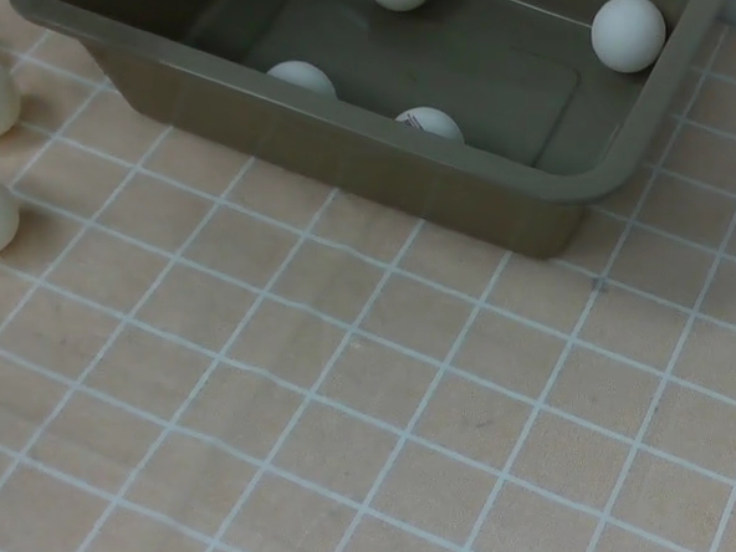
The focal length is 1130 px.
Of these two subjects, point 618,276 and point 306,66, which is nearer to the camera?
point 618,276

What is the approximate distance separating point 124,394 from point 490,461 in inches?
6.68

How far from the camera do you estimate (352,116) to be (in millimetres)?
495

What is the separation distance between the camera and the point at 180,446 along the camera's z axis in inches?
20.24

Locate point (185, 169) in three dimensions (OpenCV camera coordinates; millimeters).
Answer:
(-92, -54, 609)

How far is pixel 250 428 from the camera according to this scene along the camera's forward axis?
51.6 cm

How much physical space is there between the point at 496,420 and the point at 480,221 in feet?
0.325

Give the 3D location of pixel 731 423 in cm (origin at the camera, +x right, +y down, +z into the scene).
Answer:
(16.5, 6.7, 49.5)

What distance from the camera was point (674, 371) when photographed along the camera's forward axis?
1.686 feet

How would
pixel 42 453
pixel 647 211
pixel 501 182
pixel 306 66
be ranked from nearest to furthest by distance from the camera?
pixel 501 182 < pixel 42 453 < pixel 647 211 < pixel 306 66

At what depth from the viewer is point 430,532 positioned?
1.565ft

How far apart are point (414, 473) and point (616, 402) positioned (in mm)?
98

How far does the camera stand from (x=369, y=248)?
0.569 metres

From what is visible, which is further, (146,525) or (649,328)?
(649,328)

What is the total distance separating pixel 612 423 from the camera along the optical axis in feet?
1.642

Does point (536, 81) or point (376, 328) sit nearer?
point (376, 328)

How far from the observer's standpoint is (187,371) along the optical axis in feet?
1.762

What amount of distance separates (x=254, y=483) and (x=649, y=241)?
0.227 metres

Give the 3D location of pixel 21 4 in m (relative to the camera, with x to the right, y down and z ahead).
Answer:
(-0.152, -0.120, 0.545)

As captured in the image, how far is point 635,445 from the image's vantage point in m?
0.493

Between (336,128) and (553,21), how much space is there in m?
0.210

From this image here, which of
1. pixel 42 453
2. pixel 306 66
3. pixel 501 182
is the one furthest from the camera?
pixel 306 66

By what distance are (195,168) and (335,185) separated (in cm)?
7.4
